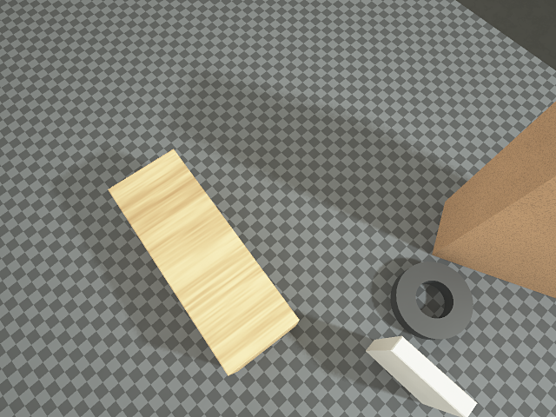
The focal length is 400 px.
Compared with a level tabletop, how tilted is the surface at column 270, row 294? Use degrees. 0
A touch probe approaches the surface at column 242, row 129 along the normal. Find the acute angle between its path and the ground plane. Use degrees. 90
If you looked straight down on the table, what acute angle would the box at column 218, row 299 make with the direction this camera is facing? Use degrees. 37
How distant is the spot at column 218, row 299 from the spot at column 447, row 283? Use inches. 7.8
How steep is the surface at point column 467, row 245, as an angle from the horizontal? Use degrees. 90
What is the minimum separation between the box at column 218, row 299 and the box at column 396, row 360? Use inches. 2.5
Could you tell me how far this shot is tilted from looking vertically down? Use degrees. 20
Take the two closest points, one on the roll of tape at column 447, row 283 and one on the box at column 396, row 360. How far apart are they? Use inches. 1.0
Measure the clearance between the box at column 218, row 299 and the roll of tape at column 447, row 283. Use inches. 3.5
